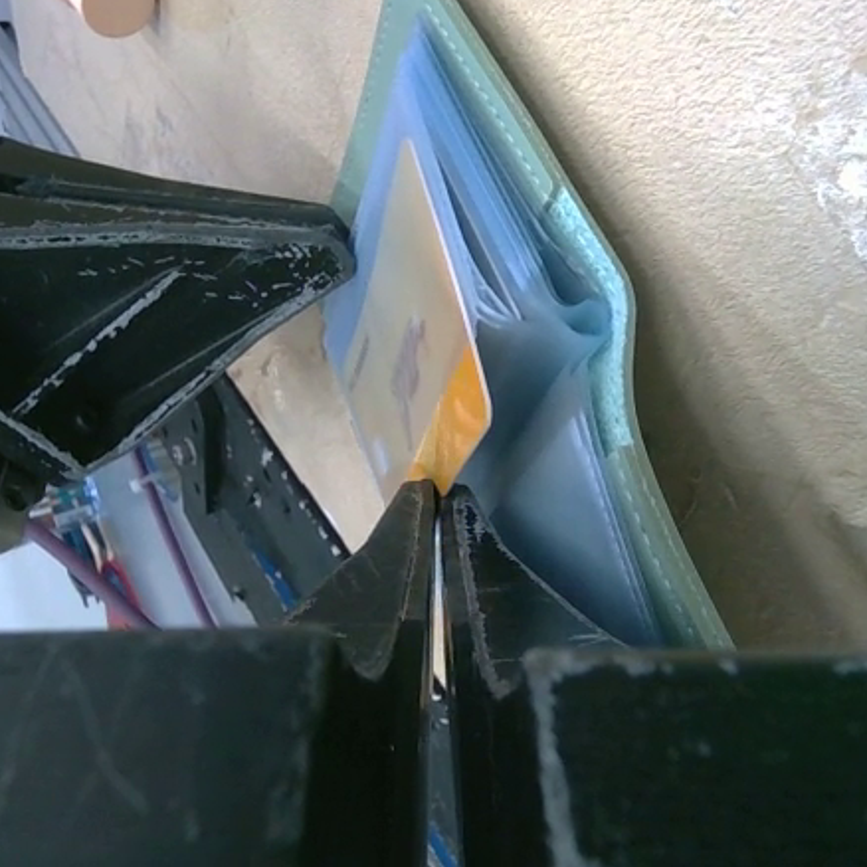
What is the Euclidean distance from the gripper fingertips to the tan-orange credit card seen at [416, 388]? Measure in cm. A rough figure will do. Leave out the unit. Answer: 2
